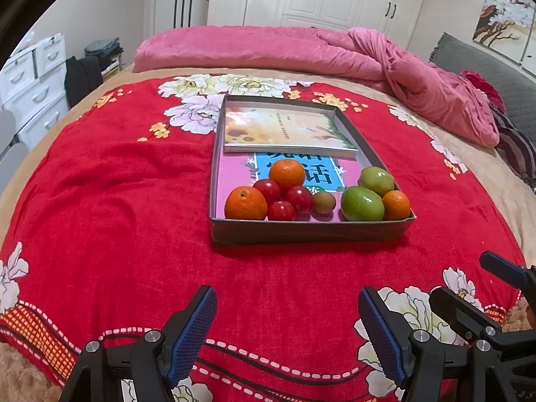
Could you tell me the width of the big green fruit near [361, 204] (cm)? 4.5 cm
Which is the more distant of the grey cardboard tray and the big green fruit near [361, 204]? the big green fruit
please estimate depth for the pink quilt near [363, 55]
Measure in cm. 67.0 cm
